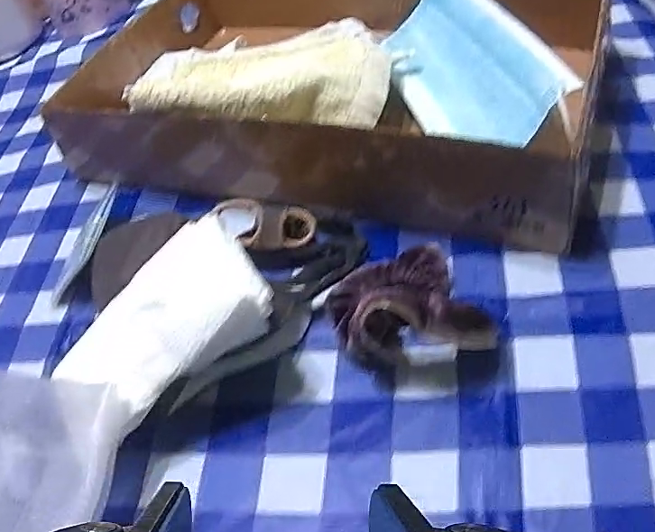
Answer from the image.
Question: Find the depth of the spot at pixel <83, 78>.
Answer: Depth: 44.3cm.

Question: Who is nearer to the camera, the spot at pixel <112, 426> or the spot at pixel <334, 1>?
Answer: The spot at pixel <112, 426>, by the look of it.

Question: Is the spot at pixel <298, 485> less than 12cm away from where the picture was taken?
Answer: No.

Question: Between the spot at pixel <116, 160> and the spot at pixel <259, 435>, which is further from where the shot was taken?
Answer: The spot at pixel <116, 160> is more distant.

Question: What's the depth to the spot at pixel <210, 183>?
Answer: Maybe 40.1cm.

